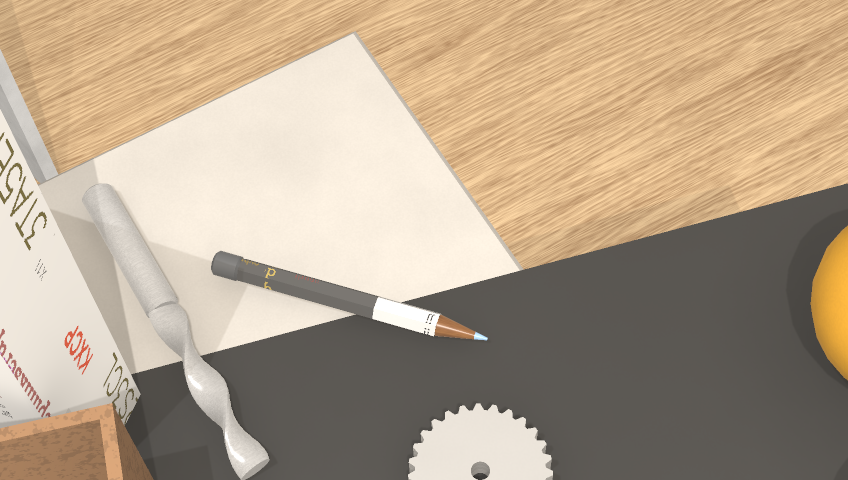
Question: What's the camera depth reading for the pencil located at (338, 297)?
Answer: About 0.52 m

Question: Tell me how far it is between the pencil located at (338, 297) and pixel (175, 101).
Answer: About 1.13 m

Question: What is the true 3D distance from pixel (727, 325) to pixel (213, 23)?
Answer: About 1.22 m

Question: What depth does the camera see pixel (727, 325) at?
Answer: About 0.52 m

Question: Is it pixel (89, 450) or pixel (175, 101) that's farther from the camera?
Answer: Pixel (175, 101)

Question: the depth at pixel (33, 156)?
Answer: About 1.49 m

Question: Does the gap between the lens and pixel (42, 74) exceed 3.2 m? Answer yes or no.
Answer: No

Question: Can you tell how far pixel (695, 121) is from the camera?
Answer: About 1.58 m

